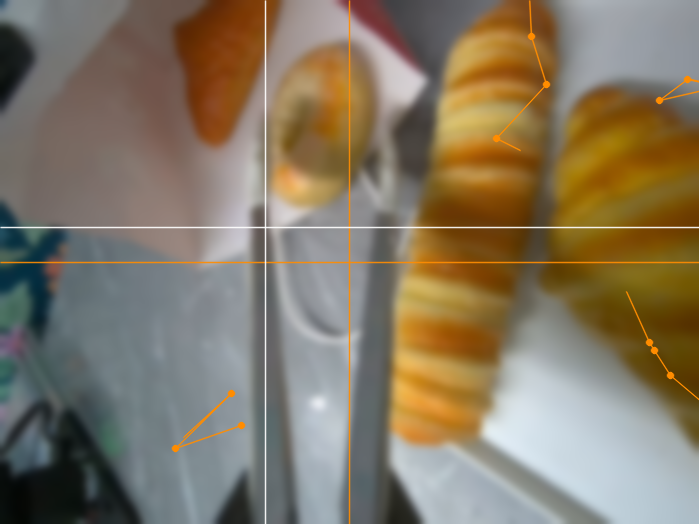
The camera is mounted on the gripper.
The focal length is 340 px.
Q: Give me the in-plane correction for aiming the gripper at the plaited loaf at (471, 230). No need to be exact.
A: Right 72mm, up 39mm.
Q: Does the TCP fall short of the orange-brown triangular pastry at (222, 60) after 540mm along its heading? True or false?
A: False.
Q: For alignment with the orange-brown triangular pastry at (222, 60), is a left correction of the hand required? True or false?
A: True.
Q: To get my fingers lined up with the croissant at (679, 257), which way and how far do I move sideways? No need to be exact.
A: Right 113mm.
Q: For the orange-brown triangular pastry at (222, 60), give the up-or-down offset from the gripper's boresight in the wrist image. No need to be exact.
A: Up 116mm.
